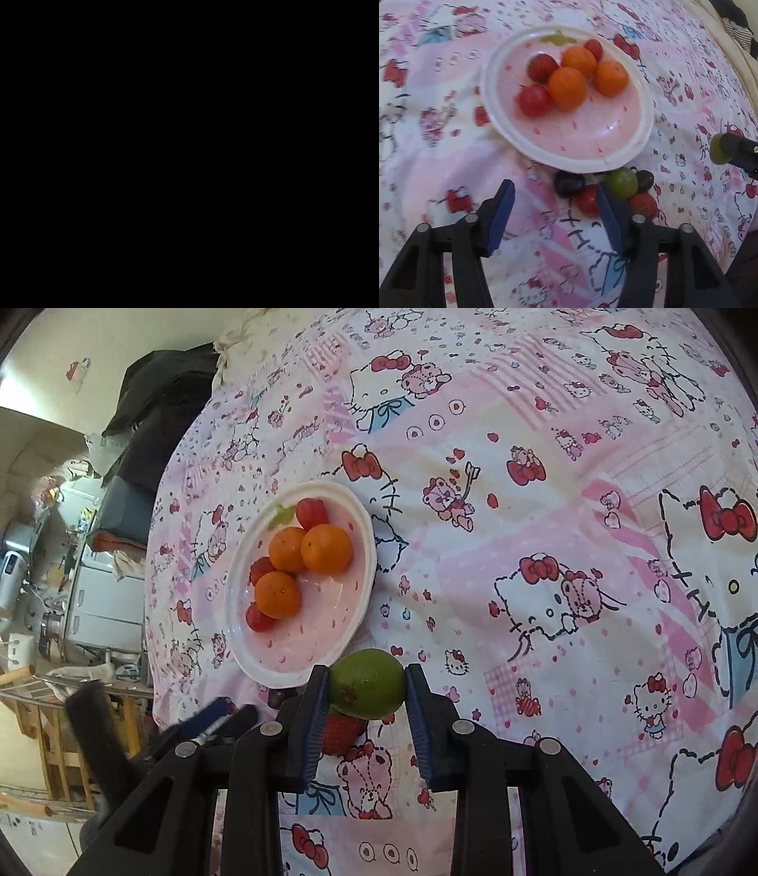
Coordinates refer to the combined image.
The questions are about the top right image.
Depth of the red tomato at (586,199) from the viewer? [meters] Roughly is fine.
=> about 0.15 m
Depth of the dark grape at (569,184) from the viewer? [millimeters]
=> about 145 mm
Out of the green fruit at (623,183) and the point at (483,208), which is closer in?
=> the point at (483,208)
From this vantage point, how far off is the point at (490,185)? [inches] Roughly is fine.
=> about 5 in
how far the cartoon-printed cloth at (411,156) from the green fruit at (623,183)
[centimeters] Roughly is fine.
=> about 20 cm
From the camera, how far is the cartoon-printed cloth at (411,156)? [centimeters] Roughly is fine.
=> about 11 cm
